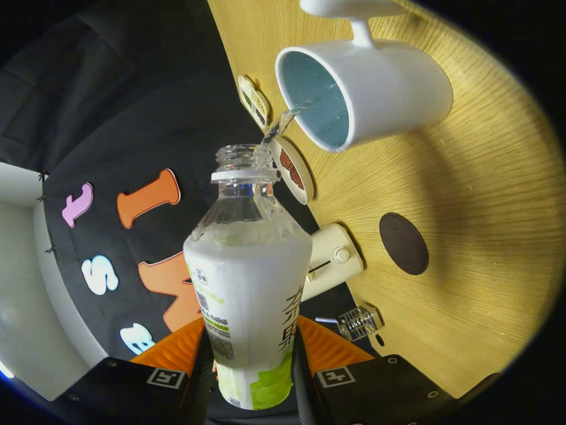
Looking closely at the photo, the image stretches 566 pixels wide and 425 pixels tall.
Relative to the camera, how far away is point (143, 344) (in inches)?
24.44

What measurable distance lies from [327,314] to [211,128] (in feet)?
2.821

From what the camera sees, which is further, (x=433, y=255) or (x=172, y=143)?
(x=172, y=143)

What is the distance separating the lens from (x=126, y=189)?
0.720 m

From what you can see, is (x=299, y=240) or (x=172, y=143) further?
(x=172, y=143)

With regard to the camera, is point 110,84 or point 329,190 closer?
point 329,190

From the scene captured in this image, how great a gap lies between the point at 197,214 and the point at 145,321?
55.0 cm

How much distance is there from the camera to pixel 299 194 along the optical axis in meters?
0.546

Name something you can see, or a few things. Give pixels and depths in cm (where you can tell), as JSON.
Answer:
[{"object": "clear plastic bottle", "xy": [247, 271]}, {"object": "dark round coaster", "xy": [403, 243], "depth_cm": 23.6}, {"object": "wooden table", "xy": [475, 198]}, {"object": "handle", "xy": [351, 10]}, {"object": "thin clear stream", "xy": [284, 120]}, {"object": "white cup", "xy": [364, 90], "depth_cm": 7.3}]

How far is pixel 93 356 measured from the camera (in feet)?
2.077

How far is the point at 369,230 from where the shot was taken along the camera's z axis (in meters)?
0.316

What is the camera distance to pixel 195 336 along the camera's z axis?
0.098m

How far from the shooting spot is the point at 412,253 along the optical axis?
0.223m

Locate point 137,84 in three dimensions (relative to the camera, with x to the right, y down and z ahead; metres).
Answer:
(-0.708, -0.798, 0.758)

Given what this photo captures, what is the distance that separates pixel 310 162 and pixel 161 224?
57.8 cm

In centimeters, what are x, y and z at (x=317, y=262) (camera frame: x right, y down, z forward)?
(6.3, 9.9, 37.5)

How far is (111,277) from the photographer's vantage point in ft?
2.181

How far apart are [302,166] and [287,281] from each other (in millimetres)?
376
